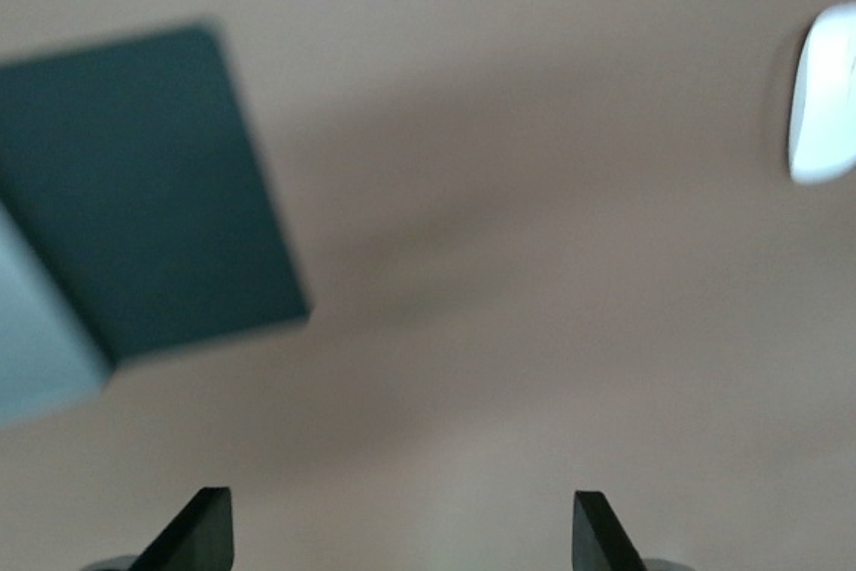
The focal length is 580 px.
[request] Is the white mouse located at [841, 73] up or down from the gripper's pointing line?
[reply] up
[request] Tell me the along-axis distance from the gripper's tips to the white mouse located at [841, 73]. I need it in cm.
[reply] 23.3
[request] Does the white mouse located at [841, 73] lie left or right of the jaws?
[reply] right
